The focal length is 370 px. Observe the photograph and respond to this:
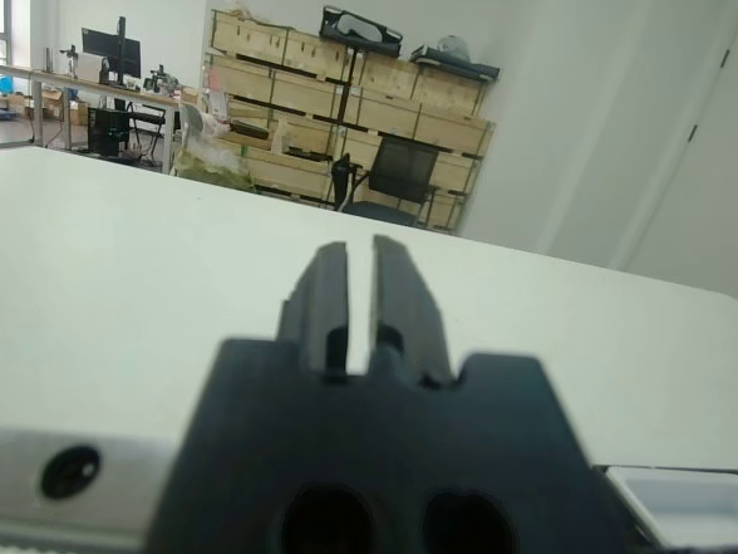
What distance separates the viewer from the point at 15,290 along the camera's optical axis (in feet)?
0.747

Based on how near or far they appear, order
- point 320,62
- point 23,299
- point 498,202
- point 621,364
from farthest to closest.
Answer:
point 498,202
point 320,62
point 621,364
point 23,299

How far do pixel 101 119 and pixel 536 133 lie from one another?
10.408 feet

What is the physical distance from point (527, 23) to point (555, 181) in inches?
40.10

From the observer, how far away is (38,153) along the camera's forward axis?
564mm

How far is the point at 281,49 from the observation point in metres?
2.204

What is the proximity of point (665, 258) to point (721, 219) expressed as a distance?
396 millimetres

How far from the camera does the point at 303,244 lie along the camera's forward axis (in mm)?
458

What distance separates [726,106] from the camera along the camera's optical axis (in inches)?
88.90

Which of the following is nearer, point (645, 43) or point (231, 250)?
point (231, 250)

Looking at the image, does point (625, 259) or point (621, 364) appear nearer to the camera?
point (621, 364)

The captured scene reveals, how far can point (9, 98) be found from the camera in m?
2.926

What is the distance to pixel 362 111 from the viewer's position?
7.521ft

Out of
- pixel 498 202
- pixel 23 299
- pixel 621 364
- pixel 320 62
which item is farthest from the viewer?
pixel 498 202

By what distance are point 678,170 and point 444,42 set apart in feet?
5.855

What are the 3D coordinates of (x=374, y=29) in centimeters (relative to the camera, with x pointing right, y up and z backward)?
(3.2, 144.9, -217.2)

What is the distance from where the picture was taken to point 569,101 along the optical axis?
2.471 m

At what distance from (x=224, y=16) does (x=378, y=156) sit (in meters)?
1.213

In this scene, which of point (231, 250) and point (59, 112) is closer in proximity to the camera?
point (231, 250)

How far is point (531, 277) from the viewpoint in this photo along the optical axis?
564 millimetres

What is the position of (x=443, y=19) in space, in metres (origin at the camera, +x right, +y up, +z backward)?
(0.481, 1.663, -2.409)

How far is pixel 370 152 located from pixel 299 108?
0.519 meters

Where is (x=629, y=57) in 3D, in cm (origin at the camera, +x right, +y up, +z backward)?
(164.6, 139.1, -237.2)
